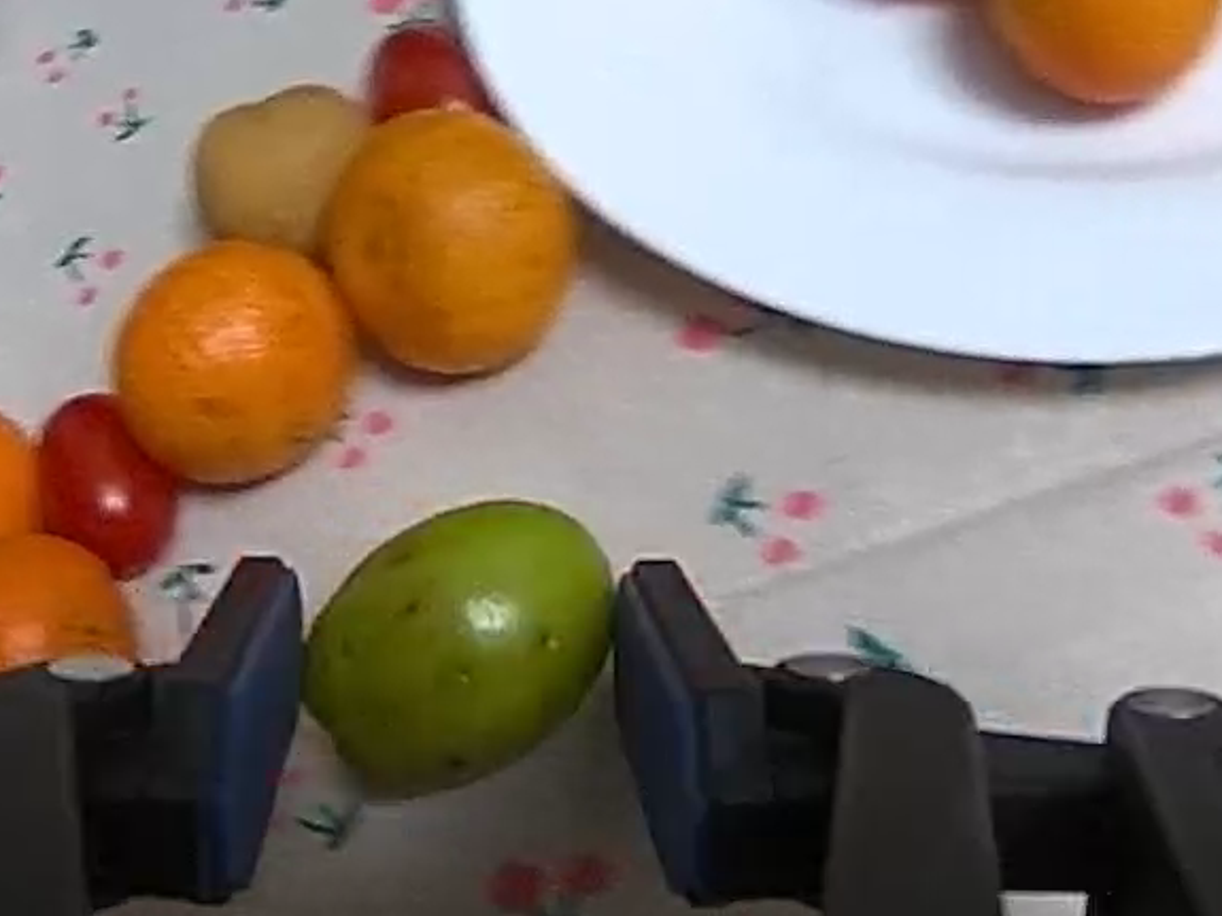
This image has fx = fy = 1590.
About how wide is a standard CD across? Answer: About 12 centimetres
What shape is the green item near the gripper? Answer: It is oval, a bit like an egg.
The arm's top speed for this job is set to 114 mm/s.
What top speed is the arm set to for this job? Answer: The arm's top speed is set to 114 mm/s.
How far should the jaws open to grab the green fruit @ (457, 647)? Answer: Approx. 32 mm.
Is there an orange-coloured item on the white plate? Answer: Yes, there is a round orange-coloured item on the plate.
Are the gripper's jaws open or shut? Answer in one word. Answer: Open
